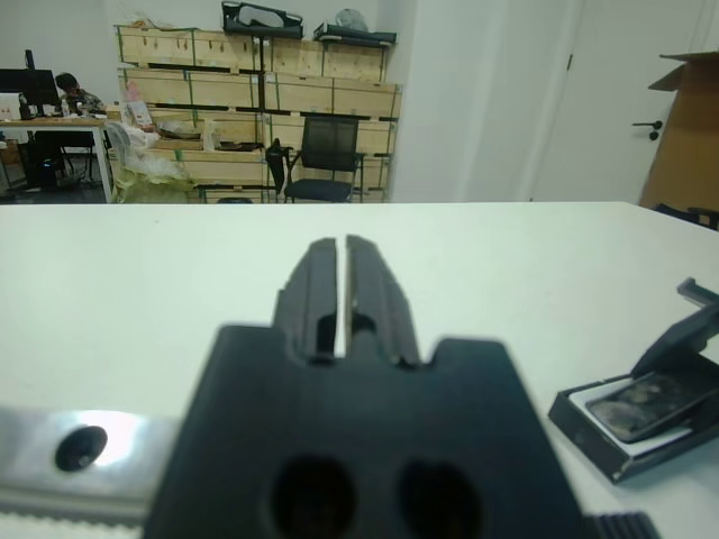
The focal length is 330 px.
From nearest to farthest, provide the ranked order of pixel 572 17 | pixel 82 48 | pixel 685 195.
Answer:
pixel 685 195 → pixel 572 17 → pixel 82 48

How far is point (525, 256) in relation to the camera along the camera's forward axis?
45.8 cm

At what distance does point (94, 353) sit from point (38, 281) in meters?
0.161

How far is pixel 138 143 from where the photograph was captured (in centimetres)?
232.6

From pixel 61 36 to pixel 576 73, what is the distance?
457.9 cm

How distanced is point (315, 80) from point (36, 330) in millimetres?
2820

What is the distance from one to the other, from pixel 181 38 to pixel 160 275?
3054 millimetres

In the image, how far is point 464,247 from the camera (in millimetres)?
481

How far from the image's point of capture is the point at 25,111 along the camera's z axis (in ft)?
8.964

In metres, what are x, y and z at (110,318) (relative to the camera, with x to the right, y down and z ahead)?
(-0.195, 0.041, 0.281)

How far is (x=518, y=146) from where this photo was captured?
2890 mm

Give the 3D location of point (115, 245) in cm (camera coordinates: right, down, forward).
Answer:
(-28.6, -3.2, 42.2)

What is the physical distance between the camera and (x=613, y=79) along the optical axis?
231.3cm

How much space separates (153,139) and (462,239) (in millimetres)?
2661

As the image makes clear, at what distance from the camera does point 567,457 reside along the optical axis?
0.183m

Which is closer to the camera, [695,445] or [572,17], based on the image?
[695,445]

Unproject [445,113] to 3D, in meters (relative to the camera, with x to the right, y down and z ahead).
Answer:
(0.860, -1.278, 2.701)

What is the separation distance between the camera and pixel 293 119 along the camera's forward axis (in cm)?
260.6

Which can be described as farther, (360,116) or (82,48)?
(82,48)

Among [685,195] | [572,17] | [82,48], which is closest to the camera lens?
[685,195]

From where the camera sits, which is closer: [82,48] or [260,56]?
[260,56]

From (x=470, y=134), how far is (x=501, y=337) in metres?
2.947

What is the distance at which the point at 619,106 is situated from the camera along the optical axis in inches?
89.79
